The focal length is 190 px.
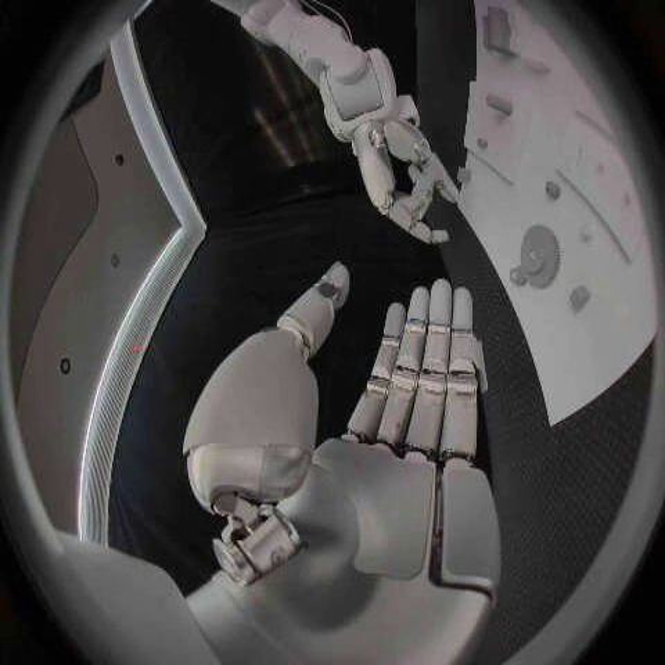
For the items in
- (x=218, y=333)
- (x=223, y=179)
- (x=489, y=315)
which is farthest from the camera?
(x=223, y=179)

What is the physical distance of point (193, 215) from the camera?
3.723 ft

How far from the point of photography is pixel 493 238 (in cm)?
23.5

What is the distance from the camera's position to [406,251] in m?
0.931

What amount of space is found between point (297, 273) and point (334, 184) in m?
0.788

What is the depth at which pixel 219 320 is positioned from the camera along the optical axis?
2.682 feet

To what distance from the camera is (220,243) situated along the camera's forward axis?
1.197 meters

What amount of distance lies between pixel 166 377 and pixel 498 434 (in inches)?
46.59

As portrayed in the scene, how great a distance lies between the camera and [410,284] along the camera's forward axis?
0.803 metres

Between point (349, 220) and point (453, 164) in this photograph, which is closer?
point (453, 164)

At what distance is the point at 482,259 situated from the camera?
286 millimetres

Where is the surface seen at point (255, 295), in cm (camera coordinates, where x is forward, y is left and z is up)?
(87.2, 39.4, 14.6)

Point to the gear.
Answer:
[538,255]

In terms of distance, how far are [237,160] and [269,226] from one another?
48.2 cm

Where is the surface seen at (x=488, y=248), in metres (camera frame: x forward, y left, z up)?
(0.257, -0.268, 0.119)

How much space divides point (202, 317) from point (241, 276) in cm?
28.0

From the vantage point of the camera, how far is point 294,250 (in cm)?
102.4

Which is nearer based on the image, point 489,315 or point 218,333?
point 489,315
